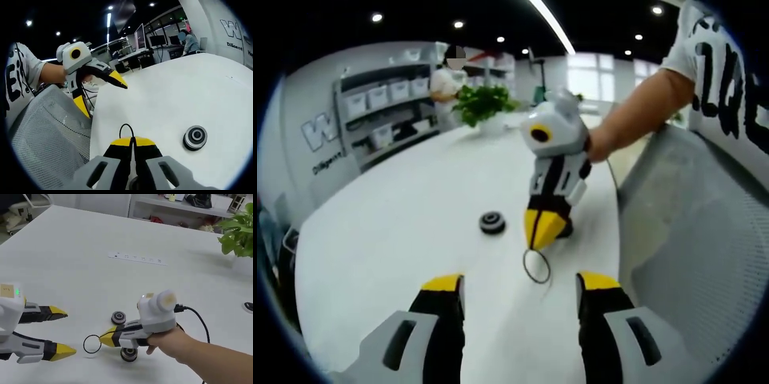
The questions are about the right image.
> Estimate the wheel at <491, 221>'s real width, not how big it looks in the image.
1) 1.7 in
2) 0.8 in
1) 1.7 in
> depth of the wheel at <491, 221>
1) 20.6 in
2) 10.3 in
2) 10.3 in
